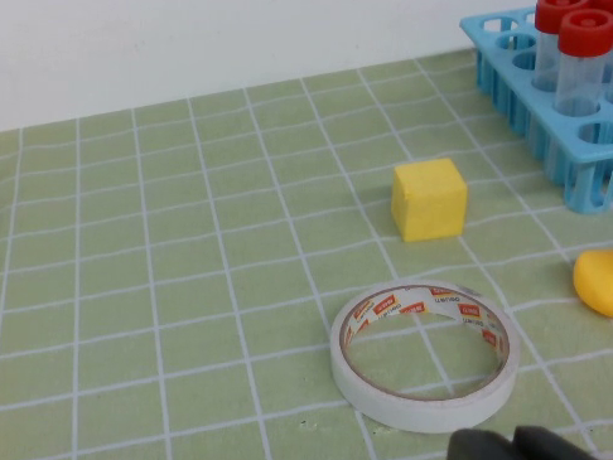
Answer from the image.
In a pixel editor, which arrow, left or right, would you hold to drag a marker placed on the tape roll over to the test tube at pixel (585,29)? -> right
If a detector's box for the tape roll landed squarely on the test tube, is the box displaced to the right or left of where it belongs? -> right
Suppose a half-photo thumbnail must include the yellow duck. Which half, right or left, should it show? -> right
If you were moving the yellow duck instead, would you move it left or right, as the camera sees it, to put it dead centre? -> left
